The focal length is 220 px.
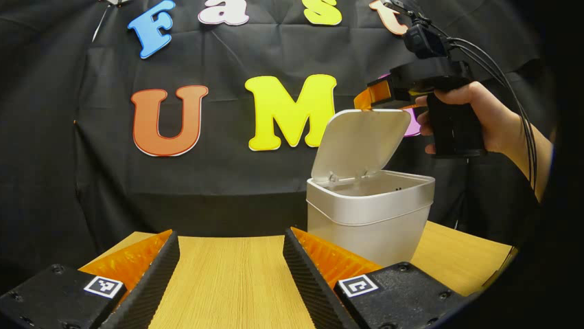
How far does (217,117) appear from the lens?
28.04 inches

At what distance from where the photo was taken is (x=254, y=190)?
0.725m

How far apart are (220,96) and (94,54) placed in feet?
2.042

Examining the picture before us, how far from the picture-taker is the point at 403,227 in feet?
0.974

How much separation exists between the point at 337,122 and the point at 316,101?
17.91 inches

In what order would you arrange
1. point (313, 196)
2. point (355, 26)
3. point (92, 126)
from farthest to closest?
point (355, 26) → point (92, 126) → point (313, 196)

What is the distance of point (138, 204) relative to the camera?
0.637 m

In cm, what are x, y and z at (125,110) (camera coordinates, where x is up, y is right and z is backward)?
(21.9, -61.3, -62.0)

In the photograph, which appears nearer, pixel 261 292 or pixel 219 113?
pixel 261 292

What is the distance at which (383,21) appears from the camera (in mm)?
770

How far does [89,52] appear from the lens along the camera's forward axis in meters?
0.496

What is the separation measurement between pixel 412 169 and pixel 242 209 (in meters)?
0.693

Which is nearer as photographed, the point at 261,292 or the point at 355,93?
the point at 261,292

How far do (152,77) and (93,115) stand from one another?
0.293 metres

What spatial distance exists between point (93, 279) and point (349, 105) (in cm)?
86.8

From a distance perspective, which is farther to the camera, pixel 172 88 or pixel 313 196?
pixel 172 88

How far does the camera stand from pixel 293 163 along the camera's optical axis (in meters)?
0.766

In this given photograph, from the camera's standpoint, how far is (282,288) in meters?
0.419

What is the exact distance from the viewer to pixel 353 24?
78.7 centimetres

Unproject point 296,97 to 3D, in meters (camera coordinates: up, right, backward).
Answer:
(0.270, 0.022, -0.763)

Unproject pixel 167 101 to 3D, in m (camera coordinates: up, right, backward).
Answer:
(0.257, -0.441, -0.666)

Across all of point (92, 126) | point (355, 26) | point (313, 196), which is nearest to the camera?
point (313, 196)

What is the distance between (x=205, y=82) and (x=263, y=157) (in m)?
0.378
